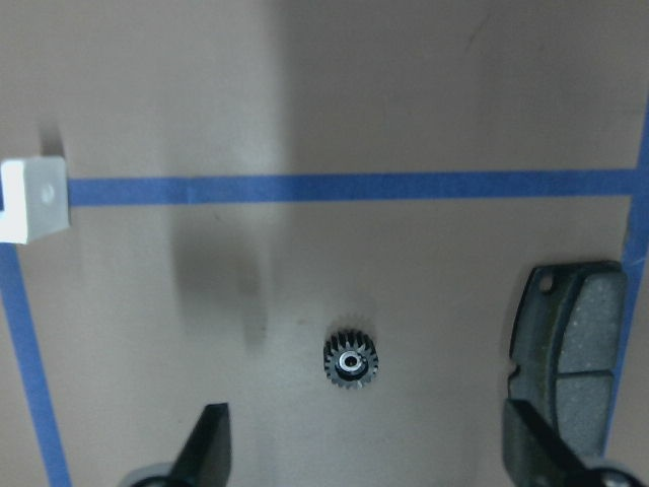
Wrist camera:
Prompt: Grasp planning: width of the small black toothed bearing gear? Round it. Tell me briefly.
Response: About 1 inch.

